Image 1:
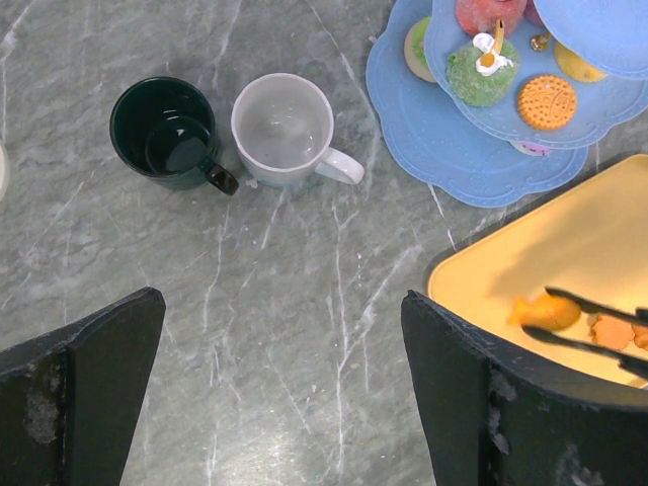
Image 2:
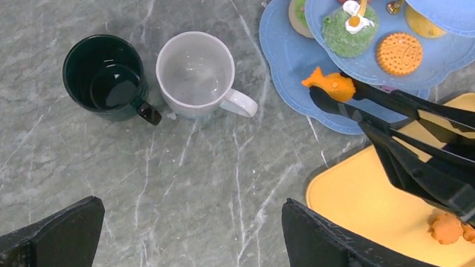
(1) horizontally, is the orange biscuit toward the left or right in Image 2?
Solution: Right
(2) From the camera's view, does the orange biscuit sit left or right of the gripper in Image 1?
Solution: Right
